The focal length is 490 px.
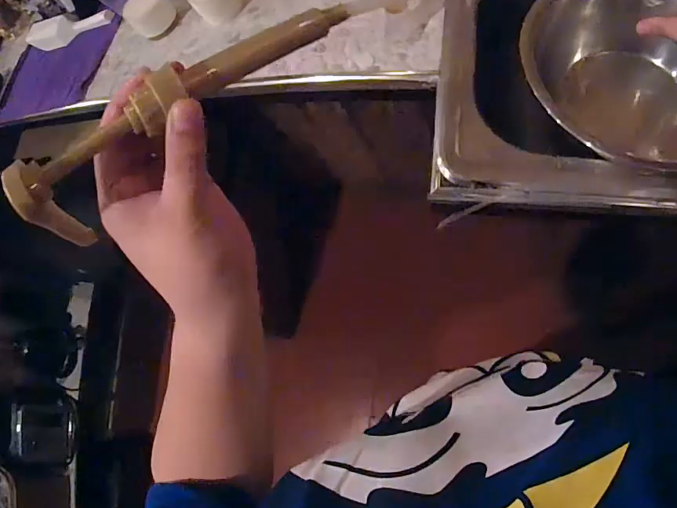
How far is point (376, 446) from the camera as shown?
0.27m

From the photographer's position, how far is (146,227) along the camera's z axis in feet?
0.75

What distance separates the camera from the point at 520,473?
0.23m

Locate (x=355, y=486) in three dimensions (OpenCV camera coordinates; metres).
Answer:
(0.007, 0.129, 0.249)

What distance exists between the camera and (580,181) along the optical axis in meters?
0.40

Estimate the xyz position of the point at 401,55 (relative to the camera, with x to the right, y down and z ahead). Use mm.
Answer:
(65, -218, 496)

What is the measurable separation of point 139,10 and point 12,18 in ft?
1.65

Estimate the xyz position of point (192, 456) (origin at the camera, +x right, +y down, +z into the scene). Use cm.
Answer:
(-10.6, 14.2, 31.0)

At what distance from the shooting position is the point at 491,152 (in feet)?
1.40

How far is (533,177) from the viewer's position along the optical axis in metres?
0.41

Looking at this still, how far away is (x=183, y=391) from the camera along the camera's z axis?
28.8 centimetres

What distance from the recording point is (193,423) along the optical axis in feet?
0.98

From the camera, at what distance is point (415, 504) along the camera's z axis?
0.755 ft
